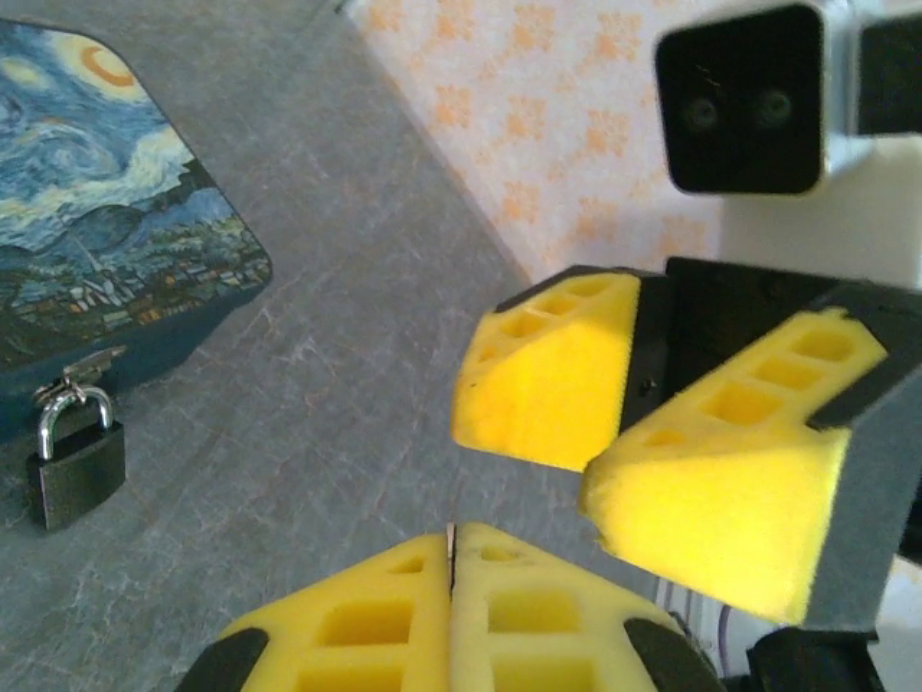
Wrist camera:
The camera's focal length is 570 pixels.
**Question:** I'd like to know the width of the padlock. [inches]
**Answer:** 1.3 inches

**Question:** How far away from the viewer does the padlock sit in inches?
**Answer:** 7.7 inches

